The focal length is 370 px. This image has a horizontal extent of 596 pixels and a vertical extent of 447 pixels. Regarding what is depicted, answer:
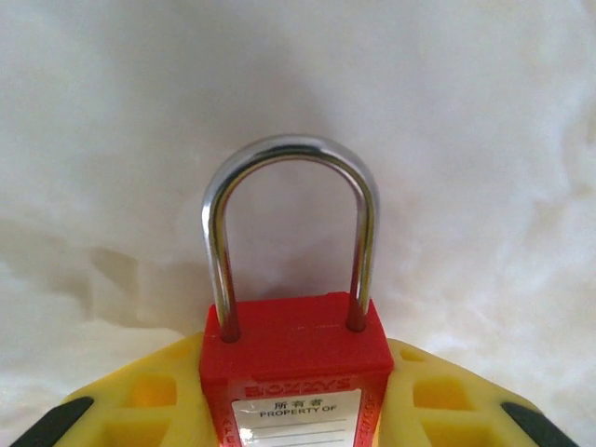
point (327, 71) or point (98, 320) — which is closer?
point (327, 71)

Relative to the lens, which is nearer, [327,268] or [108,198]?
[108,198]

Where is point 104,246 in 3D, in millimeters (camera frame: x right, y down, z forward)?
(-37, 4, 73)

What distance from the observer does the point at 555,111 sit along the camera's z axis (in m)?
0.082

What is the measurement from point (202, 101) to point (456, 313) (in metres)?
0.106

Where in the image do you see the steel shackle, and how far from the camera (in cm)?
(291,155), 5.6 cm

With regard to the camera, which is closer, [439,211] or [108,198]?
[108,198]

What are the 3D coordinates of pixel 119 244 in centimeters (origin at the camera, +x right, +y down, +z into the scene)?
(-3.5, 0.4, 7.4)

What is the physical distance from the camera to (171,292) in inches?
3.33

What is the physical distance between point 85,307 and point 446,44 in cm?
9.1

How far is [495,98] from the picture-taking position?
76 millimetres

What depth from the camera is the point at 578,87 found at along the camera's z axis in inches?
3.15

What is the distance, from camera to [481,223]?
0.098 metres

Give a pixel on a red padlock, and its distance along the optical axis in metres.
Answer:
[295, 358], 0.071 metres

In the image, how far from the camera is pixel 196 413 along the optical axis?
0.198 feet

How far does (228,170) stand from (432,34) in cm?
4.4

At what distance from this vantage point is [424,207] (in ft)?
0.293

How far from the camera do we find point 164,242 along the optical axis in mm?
76
